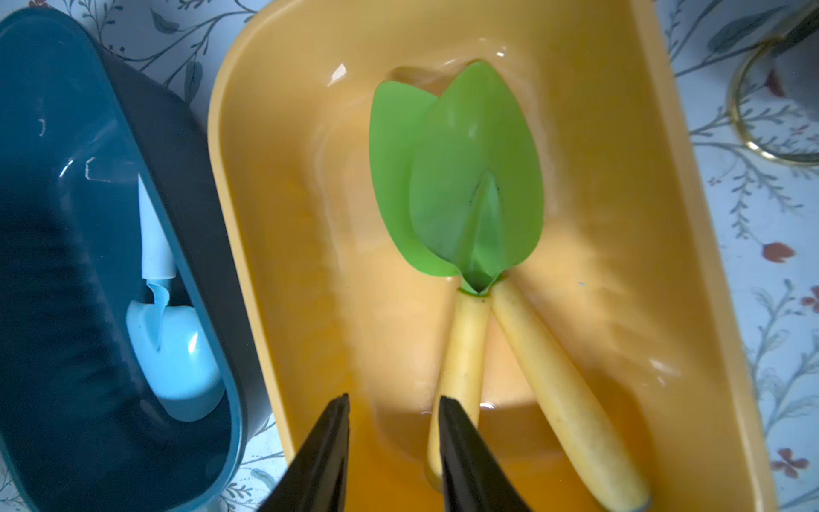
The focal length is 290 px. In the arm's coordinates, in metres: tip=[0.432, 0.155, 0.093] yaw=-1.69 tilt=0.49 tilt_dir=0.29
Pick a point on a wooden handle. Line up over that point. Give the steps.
Wooden handle: at (607, 470)
Spot straight below the gripper: (425, 341)
Offset right in the picture ≈ 0.081 m
Offset up in the picture ≈ -0.034 m
Picture right, in the arm's axes = (cos(yaw), sin(yaw)) = (cos(-1.69), sin(-1.69)) = (-0.119, -0.993)
Picture up, in the arm's axes = (-sin(yaw), cos(yaw)) = (0.993, -0.119)
Move = offset right · picture right + offset up · picture up = 0.081 · (-0.119, -0.993) + (-0.034) · (0.993, -0.119) = (-0.043, -0.076) m
Target = tip + move = (0.432, 0.155) + (-0.043, -0.076) = (0.389, 0.079) m
Length of the move = √((-0.043)² + (-0.076)²) = 0.087 m
Lined up before the move (within 0.02 m)? 0.087 ≥ 0.02, so no
